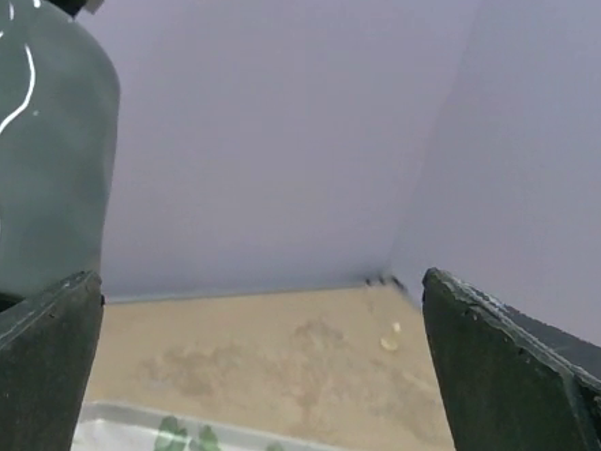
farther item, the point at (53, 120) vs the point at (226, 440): point at (226, 440)
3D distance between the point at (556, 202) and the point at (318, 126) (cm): 33.5
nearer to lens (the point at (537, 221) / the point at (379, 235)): point at (537, 221)
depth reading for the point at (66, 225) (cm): 15.5
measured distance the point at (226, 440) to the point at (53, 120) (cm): 52.0
